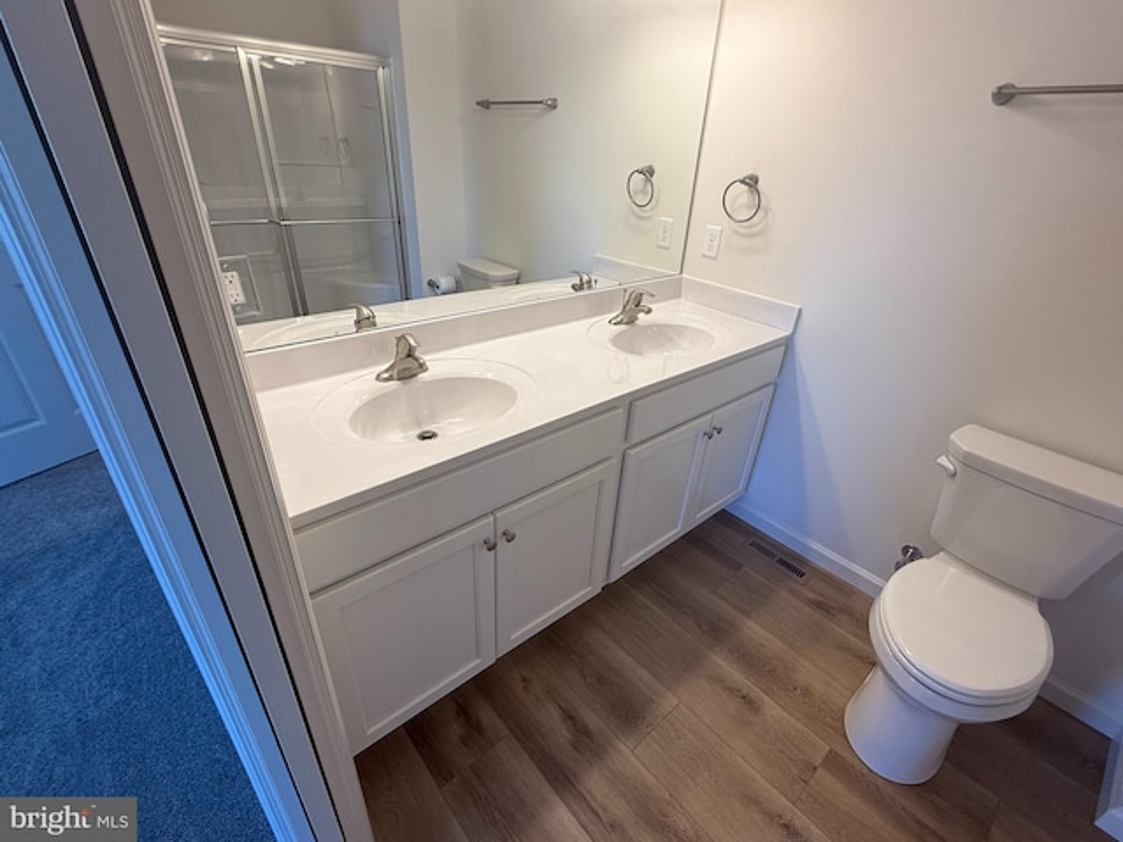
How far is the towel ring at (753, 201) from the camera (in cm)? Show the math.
Edge pixels: (743, 175), (742, 224)
True size ≈ 17.2 cm
Size in pixels = √((743 - 742)² + (224 - 175)²) = 49 px
Focal length ≈ 500 px
Distance from the camera = focal length × true size / size in pixels = 500 × 17.2 / 49 = 175.5 cm
